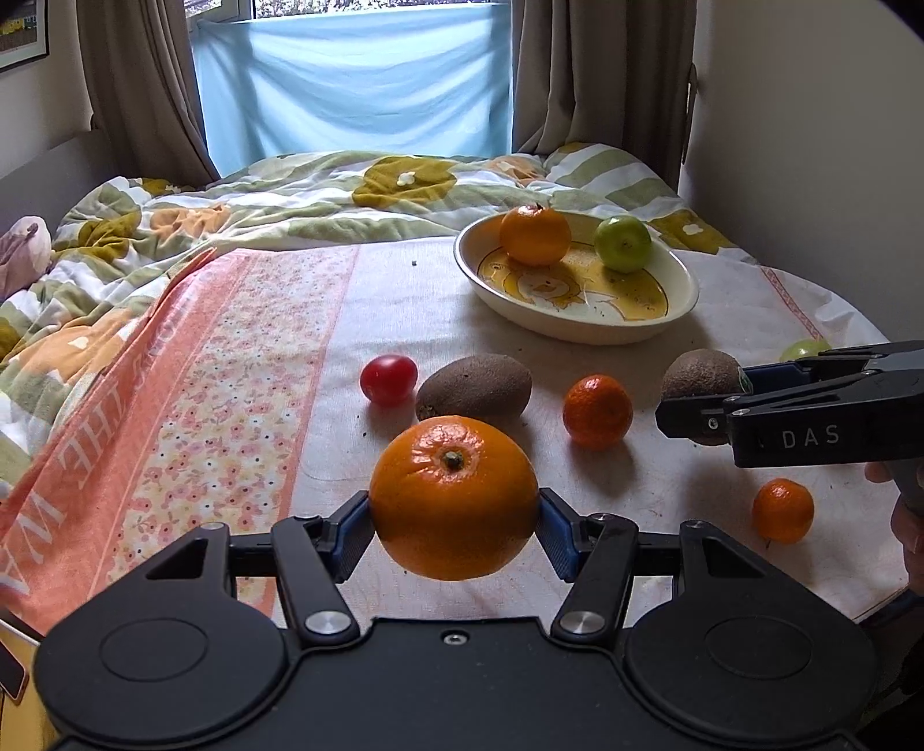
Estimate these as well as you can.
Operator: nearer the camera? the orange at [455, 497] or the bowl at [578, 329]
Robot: The orange is the nearer one.
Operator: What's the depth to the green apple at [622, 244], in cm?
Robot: Estimated at 33.0cm.
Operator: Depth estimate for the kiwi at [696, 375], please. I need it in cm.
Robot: It's 18.1cm away.
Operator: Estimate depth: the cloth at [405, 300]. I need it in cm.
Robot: The camera is 33.0cm from the cloth at [405, 300].
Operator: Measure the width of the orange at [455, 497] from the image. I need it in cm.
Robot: Close to 5.1cm.
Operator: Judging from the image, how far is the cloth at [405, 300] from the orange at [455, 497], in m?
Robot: Estimated: 0.240m.
